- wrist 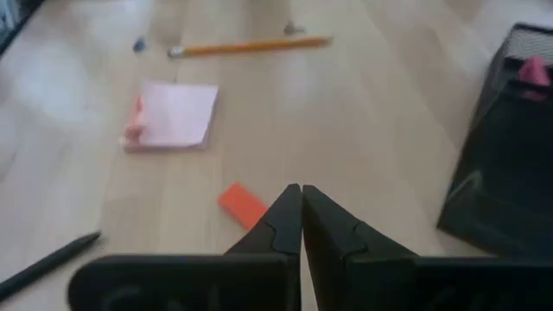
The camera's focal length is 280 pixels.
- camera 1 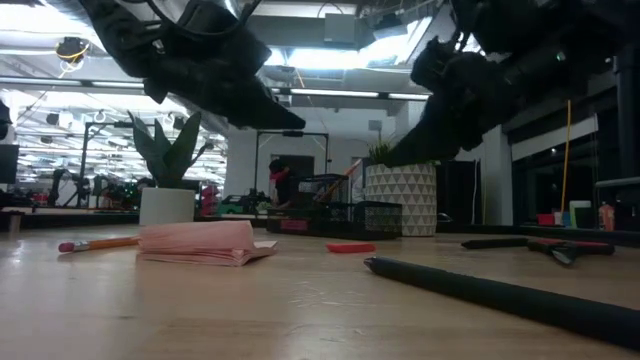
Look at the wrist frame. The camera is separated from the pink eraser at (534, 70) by 240mm.
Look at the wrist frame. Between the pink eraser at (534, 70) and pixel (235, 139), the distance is 265mm.
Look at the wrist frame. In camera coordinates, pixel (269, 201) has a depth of 207mm.
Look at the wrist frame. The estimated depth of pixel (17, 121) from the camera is 280mm.
